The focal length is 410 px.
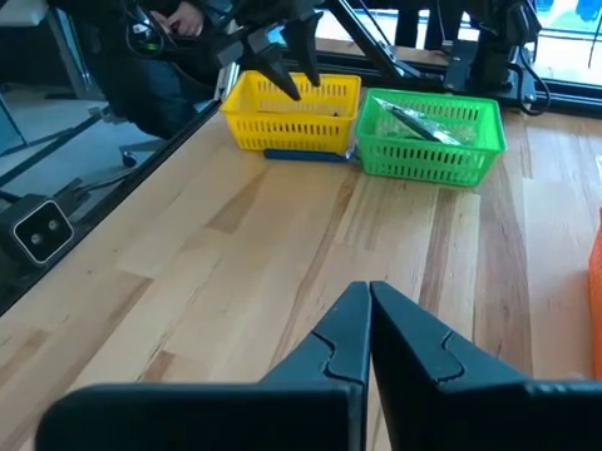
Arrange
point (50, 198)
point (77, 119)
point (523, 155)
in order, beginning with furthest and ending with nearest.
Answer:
point (77, 119), point (523, 155), point (50, 198)

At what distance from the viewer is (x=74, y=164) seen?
6.568ft

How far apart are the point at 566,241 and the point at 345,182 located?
229 millimetres

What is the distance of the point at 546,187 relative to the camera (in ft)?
1.403

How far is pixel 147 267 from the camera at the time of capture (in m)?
0.372

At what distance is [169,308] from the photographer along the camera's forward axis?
338 millimetres

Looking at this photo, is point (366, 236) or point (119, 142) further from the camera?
point (119, 142)

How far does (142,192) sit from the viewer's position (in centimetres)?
45.3

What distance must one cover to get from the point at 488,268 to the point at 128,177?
1.280ft

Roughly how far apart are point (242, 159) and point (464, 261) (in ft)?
0.913

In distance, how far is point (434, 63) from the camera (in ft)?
2.168

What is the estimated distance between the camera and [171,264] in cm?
37.3

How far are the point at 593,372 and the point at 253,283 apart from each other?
26.8cm

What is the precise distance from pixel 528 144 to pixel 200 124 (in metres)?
0.431

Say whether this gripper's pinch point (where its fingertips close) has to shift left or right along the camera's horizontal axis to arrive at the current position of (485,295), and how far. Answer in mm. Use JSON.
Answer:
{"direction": "right", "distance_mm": 136}

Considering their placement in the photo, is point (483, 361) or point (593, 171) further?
point (593, 171)

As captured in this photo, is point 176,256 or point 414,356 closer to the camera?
point 414,356

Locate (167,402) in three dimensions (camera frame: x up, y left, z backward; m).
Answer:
(-0.015, 0.011, -0.035)

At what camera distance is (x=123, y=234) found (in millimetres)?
404

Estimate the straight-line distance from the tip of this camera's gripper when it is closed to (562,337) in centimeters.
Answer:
26.9

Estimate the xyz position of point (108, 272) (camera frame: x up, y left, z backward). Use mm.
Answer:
(-41, 168, -370)

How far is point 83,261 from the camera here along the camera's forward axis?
0.382m

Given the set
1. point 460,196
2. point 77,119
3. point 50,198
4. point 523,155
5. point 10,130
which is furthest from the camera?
point 77,119

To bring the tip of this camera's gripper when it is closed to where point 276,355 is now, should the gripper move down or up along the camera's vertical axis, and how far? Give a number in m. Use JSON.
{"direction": "down", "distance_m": 0.077}

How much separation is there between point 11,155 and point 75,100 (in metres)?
0.595

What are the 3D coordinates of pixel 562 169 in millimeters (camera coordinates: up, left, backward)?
(66, -306, -449)

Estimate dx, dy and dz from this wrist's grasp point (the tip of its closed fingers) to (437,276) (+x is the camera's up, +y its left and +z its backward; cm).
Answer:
(-2.6, -9.9, -23.8)
